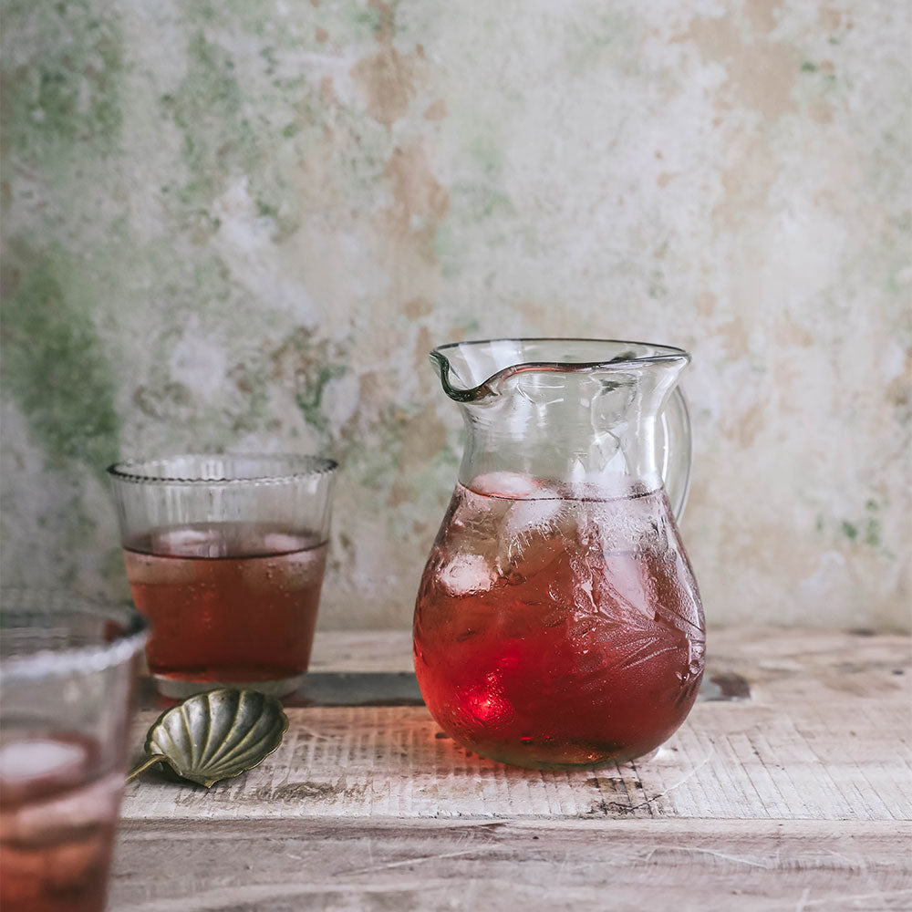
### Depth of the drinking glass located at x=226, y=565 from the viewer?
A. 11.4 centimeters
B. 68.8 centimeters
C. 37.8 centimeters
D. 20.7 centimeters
B

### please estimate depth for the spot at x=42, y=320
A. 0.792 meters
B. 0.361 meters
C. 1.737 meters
A

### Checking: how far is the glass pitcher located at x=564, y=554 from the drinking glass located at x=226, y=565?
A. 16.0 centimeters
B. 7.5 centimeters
A

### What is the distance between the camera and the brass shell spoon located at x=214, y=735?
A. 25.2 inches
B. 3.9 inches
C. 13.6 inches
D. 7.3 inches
A

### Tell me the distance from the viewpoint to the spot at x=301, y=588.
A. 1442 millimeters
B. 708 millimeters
B

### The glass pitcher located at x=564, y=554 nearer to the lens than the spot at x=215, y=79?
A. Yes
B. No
A

